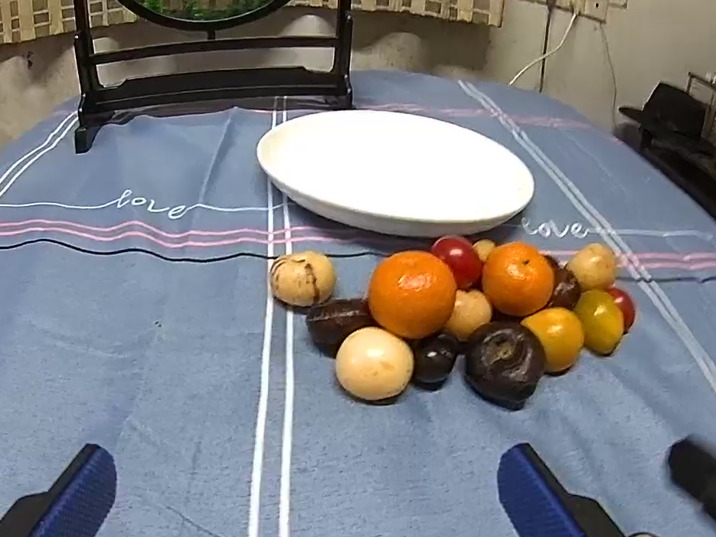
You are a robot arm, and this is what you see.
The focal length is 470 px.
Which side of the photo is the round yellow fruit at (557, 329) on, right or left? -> right
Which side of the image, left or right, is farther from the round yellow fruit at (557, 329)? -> left
